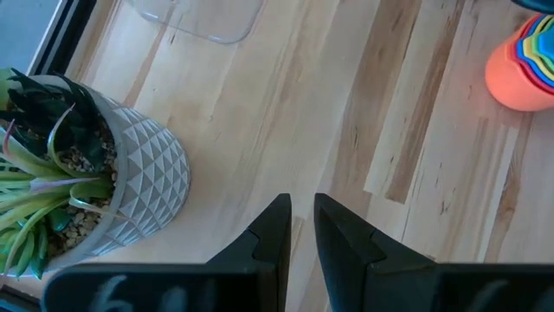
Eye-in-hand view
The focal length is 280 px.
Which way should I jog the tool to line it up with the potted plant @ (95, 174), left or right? Left, I think.
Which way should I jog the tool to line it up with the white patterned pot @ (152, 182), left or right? Left, I think.
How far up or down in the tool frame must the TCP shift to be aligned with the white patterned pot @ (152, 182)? Move 3.4 cm down.
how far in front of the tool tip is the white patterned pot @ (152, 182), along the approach 9.5 cm more.
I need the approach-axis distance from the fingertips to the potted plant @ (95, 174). Approx. 6.1 cm.
